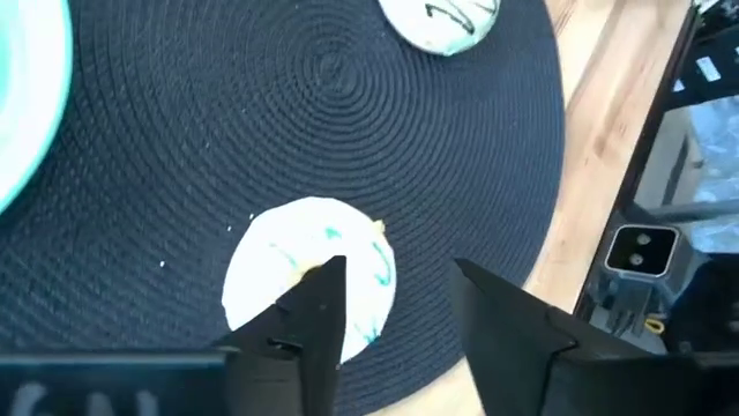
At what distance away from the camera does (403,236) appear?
0.769 ft

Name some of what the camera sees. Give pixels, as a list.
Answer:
- white donut (303,267)

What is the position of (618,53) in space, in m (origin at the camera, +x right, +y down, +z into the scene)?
(0.231, -0.148, 0.348)

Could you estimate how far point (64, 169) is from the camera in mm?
159

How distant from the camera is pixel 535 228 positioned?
0.943 ft

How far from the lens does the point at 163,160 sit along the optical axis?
0.577 feet

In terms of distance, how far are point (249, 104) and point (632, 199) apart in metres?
0.34

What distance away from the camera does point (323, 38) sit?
0.699 ft

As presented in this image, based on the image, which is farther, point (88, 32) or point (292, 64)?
point (292, 64)

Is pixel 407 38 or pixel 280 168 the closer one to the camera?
pixel 280 168

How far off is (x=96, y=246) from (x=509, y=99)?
0.27 metres

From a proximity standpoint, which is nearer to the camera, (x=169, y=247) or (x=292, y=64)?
(x=169, y=247)

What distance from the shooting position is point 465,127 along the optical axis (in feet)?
0.85

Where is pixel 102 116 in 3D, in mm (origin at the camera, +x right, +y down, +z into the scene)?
(-121, -43, 166)

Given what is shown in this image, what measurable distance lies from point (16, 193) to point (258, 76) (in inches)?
4.52

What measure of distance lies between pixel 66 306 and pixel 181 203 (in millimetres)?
63

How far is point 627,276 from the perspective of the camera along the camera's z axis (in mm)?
281

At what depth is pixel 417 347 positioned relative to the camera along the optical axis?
23.7cm
